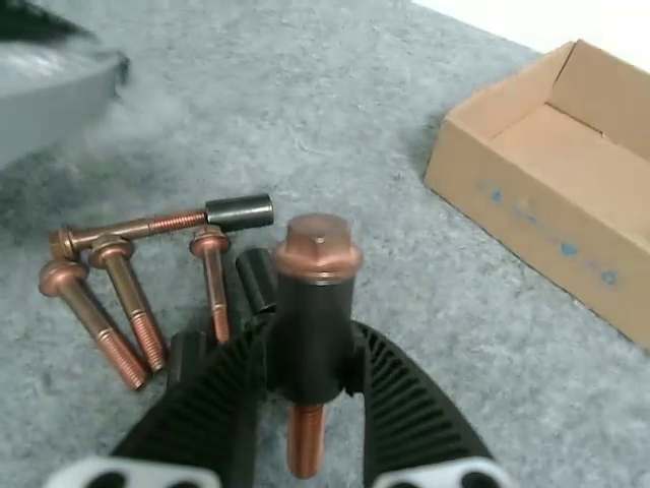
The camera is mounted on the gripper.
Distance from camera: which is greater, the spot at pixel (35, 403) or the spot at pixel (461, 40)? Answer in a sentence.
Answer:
My answer is the spot at pixel (461, 40).
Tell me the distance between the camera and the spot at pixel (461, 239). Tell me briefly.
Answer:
Somewhere near 25.8 cm.
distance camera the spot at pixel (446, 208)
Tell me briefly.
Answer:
Somewhere near 27.2 cm.
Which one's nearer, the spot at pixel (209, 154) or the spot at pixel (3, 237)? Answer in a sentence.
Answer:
The spot at pixel (3, 237) is nearer.
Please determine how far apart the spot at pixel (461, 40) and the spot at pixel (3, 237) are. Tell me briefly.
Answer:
Estimated: 36.9 cm.
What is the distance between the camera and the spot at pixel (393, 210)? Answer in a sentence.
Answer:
Its depth is about 26.6 cm.
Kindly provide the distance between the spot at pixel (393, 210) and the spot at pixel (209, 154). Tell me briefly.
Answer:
About 11.7 cm.
